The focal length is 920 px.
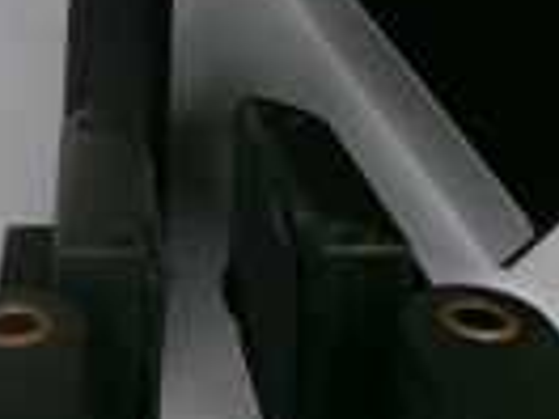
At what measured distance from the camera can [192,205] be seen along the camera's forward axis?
174 mm

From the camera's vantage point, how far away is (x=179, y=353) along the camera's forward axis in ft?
0.539

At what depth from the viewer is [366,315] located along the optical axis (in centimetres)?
7.9

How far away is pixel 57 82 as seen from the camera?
178 millimetres

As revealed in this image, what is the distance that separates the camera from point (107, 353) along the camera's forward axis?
0.077m

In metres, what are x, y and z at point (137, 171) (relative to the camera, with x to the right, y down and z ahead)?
(-0.014, -0.004, 0.090)

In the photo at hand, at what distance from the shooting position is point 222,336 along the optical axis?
0.167 m

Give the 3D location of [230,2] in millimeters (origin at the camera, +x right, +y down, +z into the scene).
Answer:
(-10, -44, 192)

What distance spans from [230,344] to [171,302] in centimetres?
1.3

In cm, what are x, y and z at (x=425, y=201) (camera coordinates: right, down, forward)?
(2.7, -0.2, 18.3)

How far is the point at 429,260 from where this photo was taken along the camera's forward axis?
0.179 metres

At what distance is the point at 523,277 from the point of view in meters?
0.183

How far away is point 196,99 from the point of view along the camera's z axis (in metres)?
0.182
